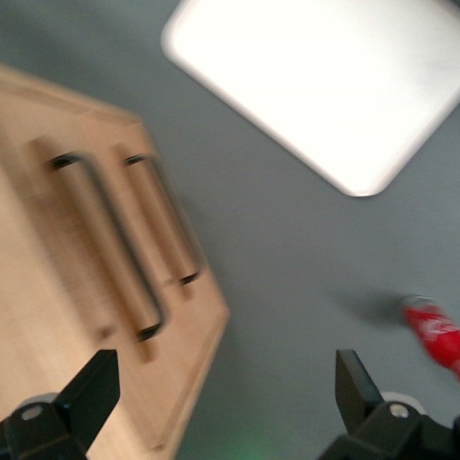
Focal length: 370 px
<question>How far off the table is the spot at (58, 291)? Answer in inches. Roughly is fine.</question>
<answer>13 inches</answer>
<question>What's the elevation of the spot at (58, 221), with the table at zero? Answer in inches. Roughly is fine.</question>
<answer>12 inches</answer>
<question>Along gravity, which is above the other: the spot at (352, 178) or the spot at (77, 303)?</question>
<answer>The spot at (77, 303)</answer>
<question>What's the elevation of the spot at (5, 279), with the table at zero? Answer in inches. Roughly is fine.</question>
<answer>13 inches</answer>
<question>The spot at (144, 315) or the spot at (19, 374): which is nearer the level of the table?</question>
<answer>The spot at (144, 315)</answer>
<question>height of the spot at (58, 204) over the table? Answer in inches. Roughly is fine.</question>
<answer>11 inches</answer>
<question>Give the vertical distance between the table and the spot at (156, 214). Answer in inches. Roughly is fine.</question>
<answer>4 inches</answer>
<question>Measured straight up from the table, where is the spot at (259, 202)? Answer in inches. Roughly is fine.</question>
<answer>0 inches</answer>
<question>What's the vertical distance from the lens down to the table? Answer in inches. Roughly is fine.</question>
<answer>22 inches</answer>
